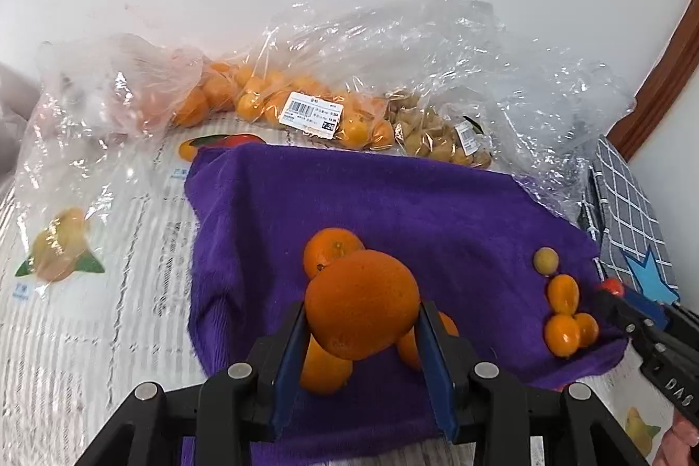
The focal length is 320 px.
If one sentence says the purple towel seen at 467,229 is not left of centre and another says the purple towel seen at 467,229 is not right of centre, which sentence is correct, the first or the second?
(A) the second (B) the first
B
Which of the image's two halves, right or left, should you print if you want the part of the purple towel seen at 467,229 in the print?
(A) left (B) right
B
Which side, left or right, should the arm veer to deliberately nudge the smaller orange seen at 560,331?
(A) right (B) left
A
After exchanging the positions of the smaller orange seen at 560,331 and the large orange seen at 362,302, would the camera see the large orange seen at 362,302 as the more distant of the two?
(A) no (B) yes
B
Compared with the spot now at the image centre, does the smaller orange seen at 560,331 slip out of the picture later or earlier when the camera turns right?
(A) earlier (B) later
B
